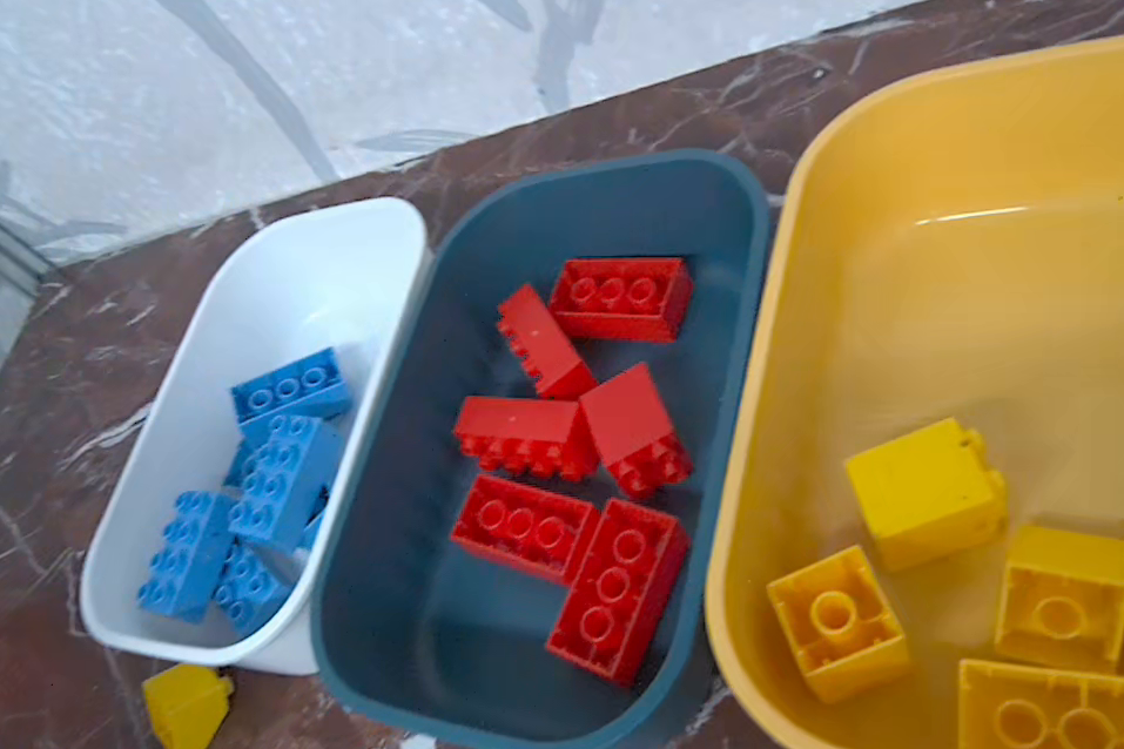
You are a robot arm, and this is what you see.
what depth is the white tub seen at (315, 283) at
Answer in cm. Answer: It's roughly 50 cm from the lens.
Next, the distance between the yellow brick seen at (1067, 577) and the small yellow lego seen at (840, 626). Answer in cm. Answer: About 7 cm apart.
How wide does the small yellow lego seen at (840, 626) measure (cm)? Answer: Maybe 3 cm.
